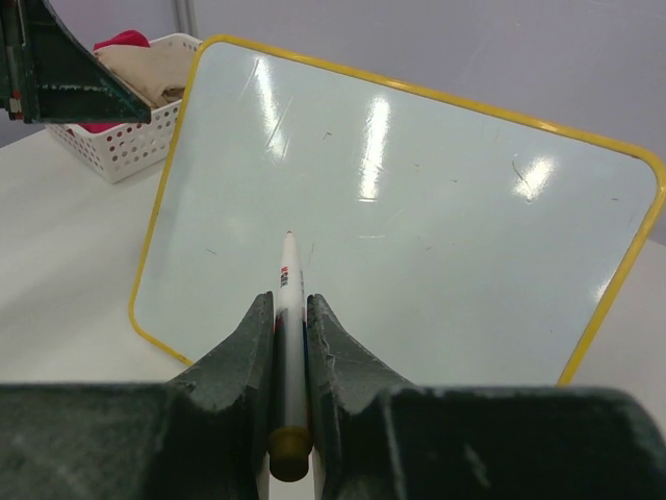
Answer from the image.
What is the depth value of the surface at (388, 304), in inches?
Answer:
13.0 inches
Does the surface at (554, 444) fall at a range of less than 2 inches from the camera?
Answer:
Yes
closest to cam between the surface at (162, 353) and the surface at (431, 81)?
Answer:
The surface at (162, 353)
